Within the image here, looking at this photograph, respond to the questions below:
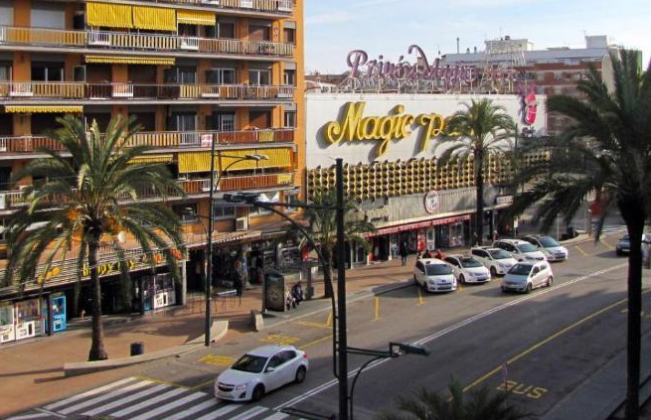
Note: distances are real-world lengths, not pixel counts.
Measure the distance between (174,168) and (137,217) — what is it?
419 inches

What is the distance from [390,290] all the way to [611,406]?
20134 millimetres

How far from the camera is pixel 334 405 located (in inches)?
1062

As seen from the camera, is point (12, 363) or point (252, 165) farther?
point (252, 165)

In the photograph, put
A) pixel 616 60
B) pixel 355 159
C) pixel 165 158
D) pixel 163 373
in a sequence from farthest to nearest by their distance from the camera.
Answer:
pixel 355 159, pixel 165 158, pixel 163 373, pixel 616 60

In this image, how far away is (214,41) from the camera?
43.6 meters

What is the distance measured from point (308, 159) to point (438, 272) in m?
10.9

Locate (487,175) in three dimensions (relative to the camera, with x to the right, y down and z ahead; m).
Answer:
(12.55, -2.73, 64.62)

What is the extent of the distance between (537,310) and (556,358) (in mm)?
8421

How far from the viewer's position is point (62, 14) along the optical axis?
126 ft

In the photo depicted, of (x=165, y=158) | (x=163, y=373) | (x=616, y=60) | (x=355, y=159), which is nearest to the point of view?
(x=616, y=60)

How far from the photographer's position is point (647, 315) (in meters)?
40.1

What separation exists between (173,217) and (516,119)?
43179mm

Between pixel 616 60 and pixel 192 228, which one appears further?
pixel 192 228

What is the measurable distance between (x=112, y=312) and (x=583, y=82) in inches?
1015

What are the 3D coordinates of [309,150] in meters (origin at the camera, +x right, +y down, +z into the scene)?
(-0.99, -3.68, 50.38)

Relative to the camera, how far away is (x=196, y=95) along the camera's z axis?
4302 cm

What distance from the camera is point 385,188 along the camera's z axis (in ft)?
183

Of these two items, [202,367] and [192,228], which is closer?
[202,367]

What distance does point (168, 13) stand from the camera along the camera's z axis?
41717 millimetres

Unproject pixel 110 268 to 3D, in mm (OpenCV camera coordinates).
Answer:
(-10140, 2777, 38219)

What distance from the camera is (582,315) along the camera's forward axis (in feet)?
130

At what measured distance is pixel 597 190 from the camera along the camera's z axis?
24337 millimetres
